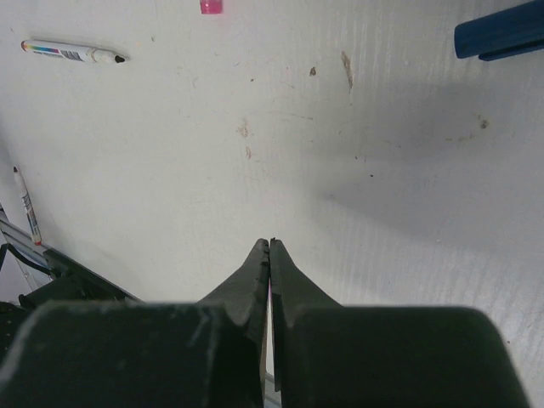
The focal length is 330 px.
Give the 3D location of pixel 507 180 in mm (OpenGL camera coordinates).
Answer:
(88, 10, -122)

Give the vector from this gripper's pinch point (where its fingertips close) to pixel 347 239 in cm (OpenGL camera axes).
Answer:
(4.1, 0.0, -2.6)

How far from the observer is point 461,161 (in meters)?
0.129

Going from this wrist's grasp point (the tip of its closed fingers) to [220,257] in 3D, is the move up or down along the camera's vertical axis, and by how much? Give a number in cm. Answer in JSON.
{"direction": "down", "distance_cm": 2.1}

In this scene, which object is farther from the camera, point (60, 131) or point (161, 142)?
point (60, 131)

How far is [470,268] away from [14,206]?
2.019 feet

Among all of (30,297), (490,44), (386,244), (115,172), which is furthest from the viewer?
(30,297)

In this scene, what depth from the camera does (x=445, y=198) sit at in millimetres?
138

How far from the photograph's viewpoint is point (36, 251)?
0.542 meters

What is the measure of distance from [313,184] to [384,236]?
1.74 inches

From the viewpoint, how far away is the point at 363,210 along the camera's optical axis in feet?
0.533

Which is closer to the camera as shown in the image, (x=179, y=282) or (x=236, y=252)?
(x=236, y=252)

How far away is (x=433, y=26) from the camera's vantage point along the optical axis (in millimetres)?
117

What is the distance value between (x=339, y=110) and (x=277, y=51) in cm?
4.1

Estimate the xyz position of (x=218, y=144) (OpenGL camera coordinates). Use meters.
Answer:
(-0.034, 0.037, -0.202)

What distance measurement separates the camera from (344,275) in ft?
0.610

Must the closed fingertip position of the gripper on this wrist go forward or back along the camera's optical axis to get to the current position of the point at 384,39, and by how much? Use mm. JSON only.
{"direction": "back", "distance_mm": 22}

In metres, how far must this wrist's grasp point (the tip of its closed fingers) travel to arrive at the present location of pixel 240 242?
0.080

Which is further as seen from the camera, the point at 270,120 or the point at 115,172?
the point at 115,172

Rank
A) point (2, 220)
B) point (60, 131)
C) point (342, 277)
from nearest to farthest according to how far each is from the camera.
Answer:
point (342, 277) < point (60, 131) < point (2, 220)

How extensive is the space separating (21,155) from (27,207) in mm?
86

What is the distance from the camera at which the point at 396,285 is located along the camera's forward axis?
0.169 meters

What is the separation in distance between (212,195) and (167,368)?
0.198 m

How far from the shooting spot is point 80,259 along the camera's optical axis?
0.433m

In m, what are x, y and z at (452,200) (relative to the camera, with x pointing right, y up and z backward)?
(0.074, 0.003, -0.136)

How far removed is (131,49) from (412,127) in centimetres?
18.2

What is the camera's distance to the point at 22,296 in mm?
405
